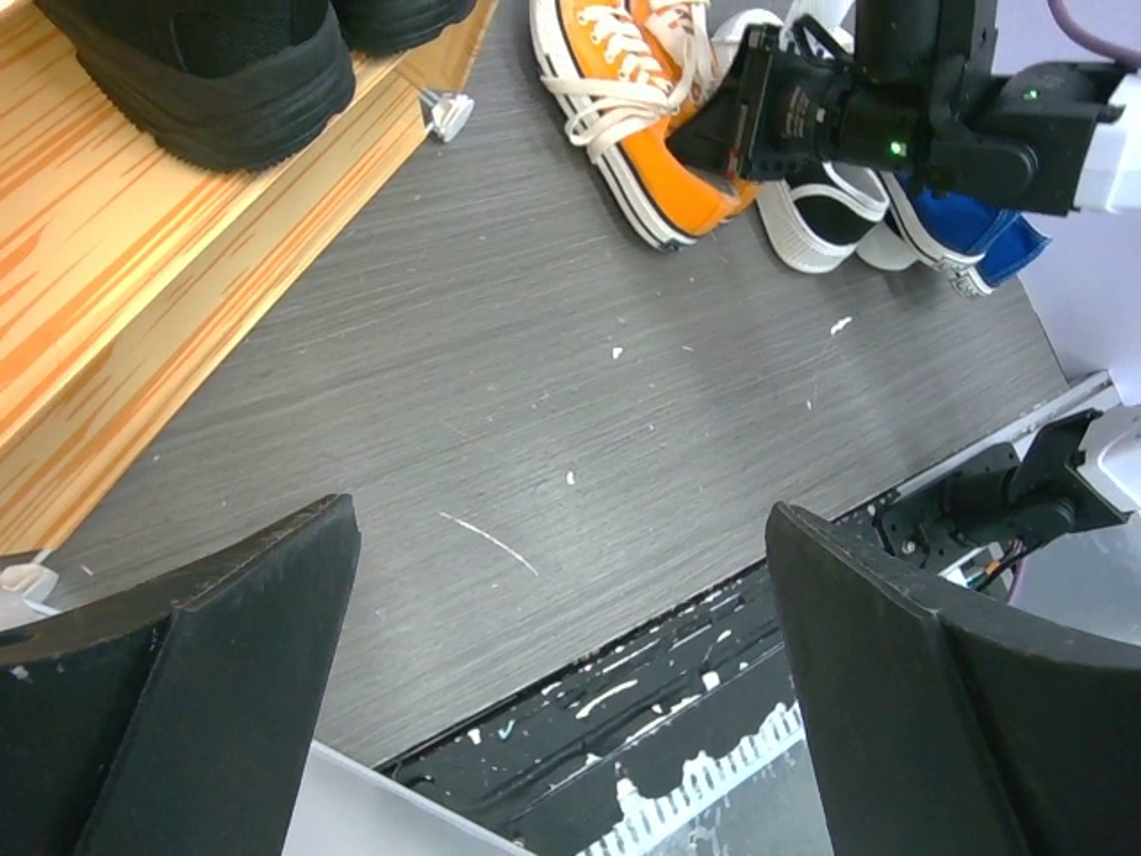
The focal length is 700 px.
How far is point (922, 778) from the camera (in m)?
0.09
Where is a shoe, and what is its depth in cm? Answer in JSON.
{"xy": [232, 84], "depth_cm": 26.2}
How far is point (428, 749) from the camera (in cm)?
42.6
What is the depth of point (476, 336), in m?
0.49
